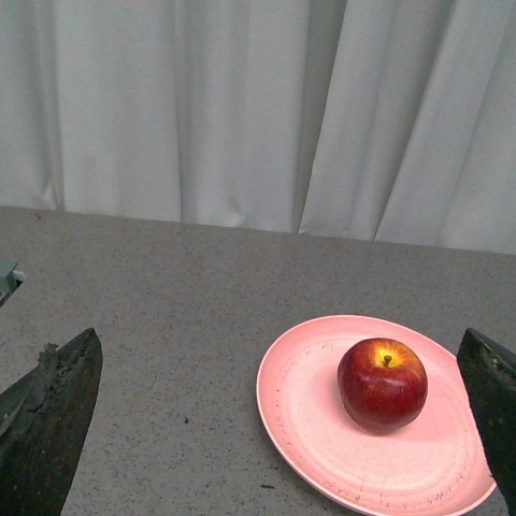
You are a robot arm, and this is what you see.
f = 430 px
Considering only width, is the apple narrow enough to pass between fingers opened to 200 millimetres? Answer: yes
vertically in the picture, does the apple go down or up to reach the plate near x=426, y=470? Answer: down
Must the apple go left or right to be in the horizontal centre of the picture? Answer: left
